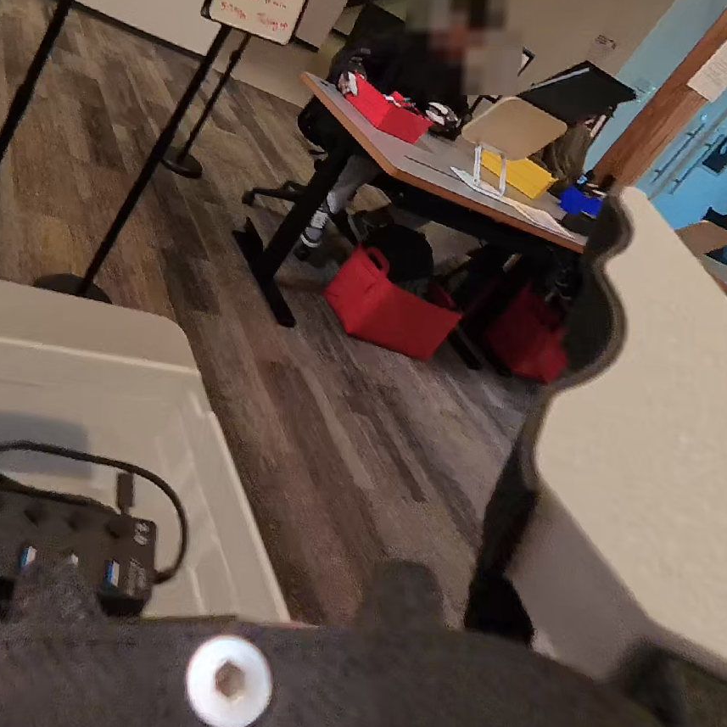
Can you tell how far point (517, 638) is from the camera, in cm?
48.1 cm
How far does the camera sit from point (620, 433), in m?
0.084 m
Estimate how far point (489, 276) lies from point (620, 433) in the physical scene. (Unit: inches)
123.2 in
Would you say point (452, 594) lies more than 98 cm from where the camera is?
yes
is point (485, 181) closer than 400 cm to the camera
yes
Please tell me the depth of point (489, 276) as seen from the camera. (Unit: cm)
314.2 cm
